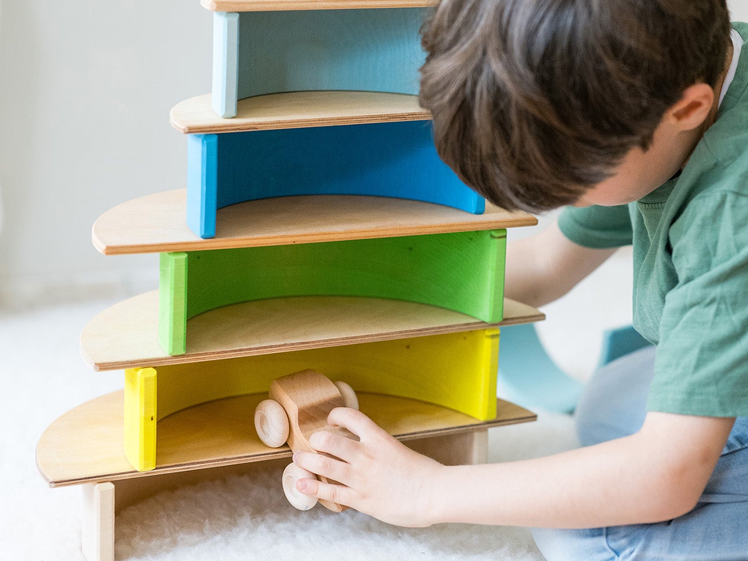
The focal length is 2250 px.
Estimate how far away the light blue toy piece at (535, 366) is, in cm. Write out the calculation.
Endpoints: (532, 323), (532, 408)
Actual size ≈ 6.9 cm
Size in pixels = 408 - 323 = 85 px
Distance = focal length · actual size / size in pixels = 2250 · 6.9 / 85 = 182.6 cm
